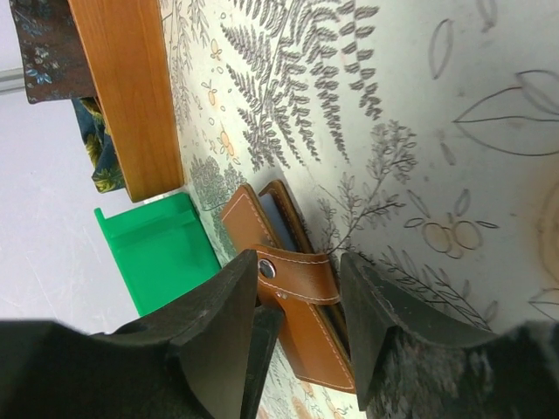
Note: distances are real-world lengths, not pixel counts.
From pixel column 148, row 225 to pixel column 507, row 198 it is 30 centimetres.
Pixel column 307, row 190 is at a depth of 16 centimetres.
Measured from the camera, the farther of pixel column 420, row 319 and pixel column 148, row 225 is pixel column 148, row 225.
Pixel column 507, row 198 is at a depth of 8 centimetres.
Between pixel column 189, row 95 and pixel column 310, row 75, the one more in the foreground is pixel column 310, row 75.
Seen from the camera, pixel column 251, row 163 lies at a depth of 20 centimetres.
